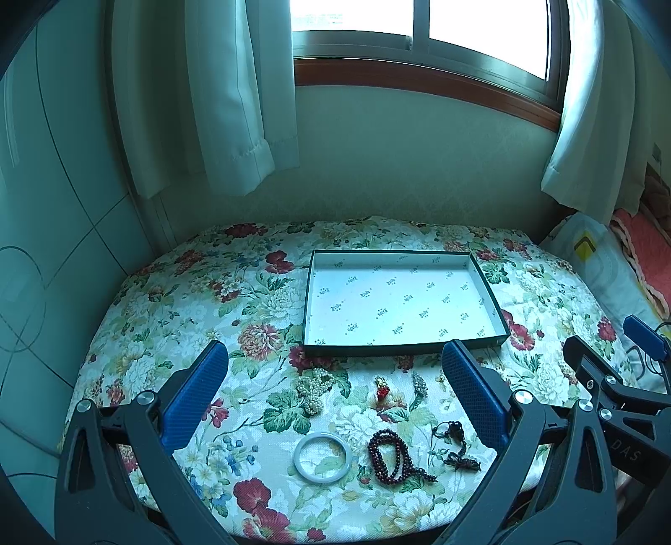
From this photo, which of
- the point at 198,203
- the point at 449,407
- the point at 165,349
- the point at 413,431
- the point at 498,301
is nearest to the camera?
the point at 413,431

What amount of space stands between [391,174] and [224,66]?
485 millimetres

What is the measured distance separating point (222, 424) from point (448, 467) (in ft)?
0.98

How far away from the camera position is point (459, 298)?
44.4 cm

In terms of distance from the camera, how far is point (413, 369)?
34.5 centimetres

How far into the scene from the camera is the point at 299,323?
1.345ft

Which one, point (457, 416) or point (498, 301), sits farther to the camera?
point (498, 301)

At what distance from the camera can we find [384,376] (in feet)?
1.11

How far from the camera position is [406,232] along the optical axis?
611mm

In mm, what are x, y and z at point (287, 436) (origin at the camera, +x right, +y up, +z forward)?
(-60, -210, 274)

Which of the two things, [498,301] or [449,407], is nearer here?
[449,407]

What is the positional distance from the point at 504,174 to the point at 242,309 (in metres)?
0.80

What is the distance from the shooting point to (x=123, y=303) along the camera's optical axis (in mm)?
423

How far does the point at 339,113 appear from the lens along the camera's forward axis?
1.763 ft

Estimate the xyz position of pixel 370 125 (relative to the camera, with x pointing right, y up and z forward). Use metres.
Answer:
(0.086, 0.355, 0.559)

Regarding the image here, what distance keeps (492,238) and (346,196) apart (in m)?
0.43

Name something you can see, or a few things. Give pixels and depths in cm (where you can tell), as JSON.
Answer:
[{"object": "floral cloth", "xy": [188, 302], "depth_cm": 43.8}, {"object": "empty dark-rimmed tray", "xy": [402, 350], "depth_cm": 34.9}, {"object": "crystal brooch", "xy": [419, 384], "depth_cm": 32.4}, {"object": "dark red bead bracelet", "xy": [389, 454]}, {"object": "black cord pendant", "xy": [456, 444]}, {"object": "red charm", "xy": [381, 390], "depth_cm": 31.4}]

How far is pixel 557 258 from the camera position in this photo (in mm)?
542
